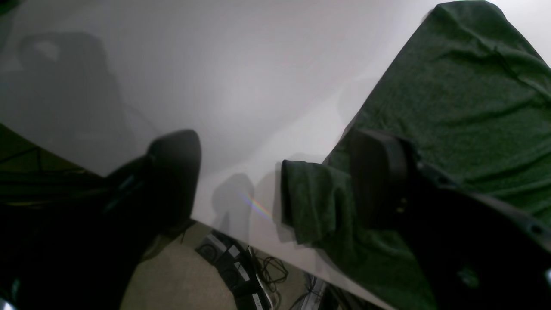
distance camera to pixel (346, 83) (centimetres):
25.0
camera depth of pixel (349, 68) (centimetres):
25.3
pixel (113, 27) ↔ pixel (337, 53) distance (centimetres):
23.8
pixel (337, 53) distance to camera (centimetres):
25.5
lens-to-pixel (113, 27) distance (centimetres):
24.2
